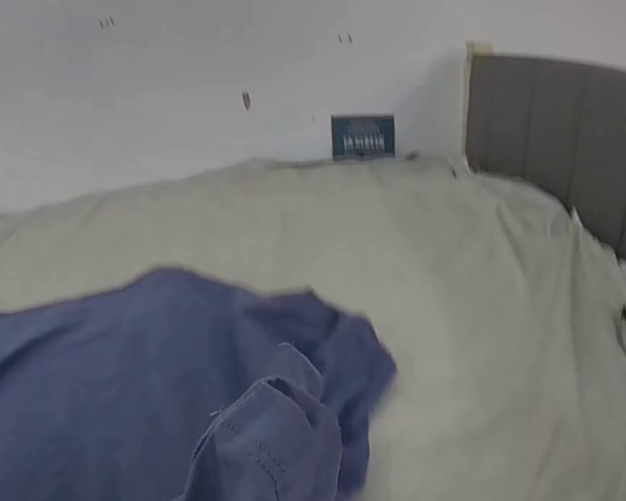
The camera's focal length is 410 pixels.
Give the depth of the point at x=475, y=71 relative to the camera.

Looks like 0.972m.

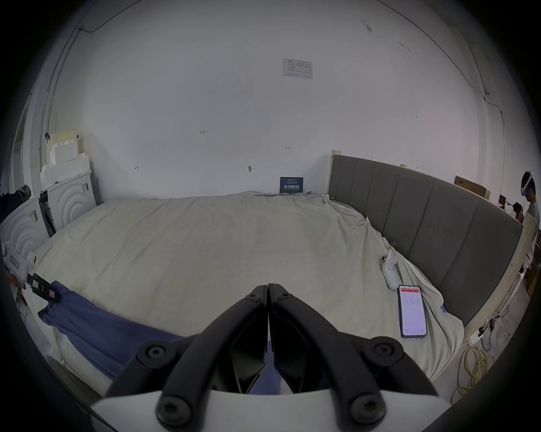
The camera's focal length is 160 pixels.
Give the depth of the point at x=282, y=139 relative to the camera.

Looks like 1.043m.

